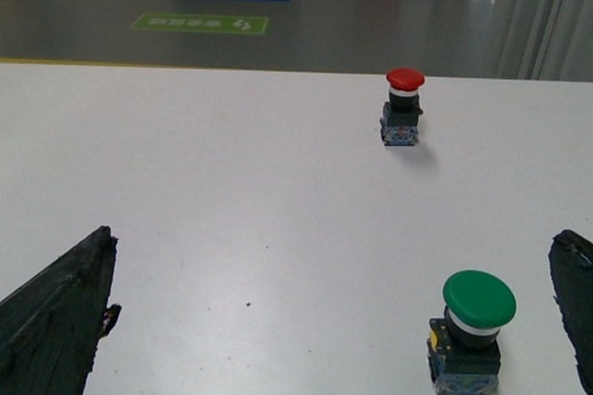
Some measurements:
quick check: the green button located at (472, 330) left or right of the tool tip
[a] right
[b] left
a
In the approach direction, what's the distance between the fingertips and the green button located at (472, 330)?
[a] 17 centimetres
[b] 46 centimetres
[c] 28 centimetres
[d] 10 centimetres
d
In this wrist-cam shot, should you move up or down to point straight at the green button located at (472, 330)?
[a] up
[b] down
b
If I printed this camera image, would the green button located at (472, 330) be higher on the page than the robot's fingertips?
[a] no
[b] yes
a
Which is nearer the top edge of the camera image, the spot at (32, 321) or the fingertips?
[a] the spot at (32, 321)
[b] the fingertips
b
